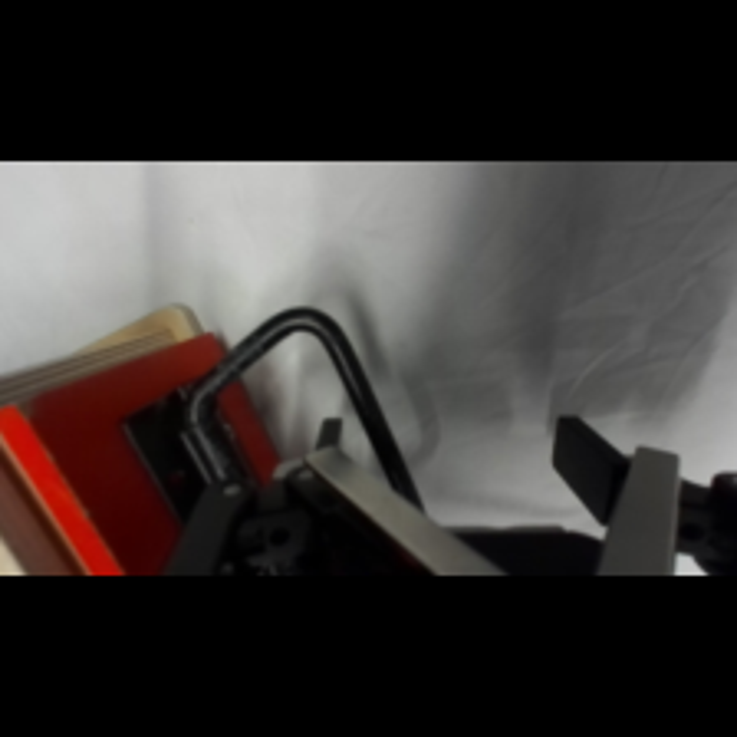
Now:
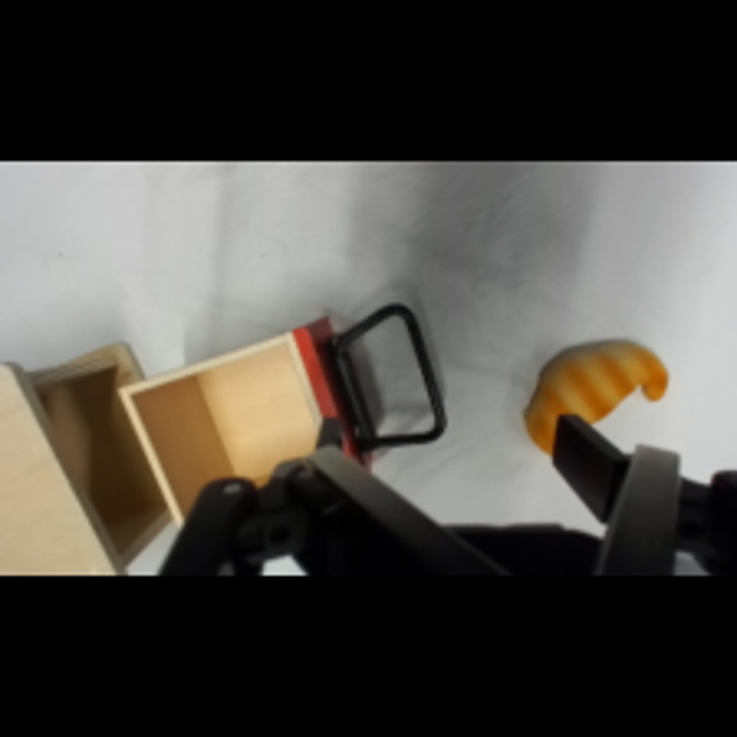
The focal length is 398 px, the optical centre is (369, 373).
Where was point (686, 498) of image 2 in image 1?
on the gripper
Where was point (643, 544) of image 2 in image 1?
on the gripper
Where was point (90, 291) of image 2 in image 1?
[129, 210]
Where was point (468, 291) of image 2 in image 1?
out of view
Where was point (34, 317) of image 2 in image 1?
[44, 263]
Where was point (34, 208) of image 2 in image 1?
out of view
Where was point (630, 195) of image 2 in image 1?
out of view
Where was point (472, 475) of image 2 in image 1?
out of view
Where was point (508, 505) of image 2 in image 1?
out of view
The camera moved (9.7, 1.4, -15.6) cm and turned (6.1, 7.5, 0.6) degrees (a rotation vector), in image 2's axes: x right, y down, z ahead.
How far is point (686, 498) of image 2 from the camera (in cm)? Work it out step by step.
In image 1: it moves with the camera, so can't triangulate
Estimated depth ≈ 10.3 cm
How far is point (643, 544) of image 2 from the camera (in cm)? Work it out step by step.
In image 1: it moves with the camera, so can't triangulate
Estimated depth ≈ 7.5 cm
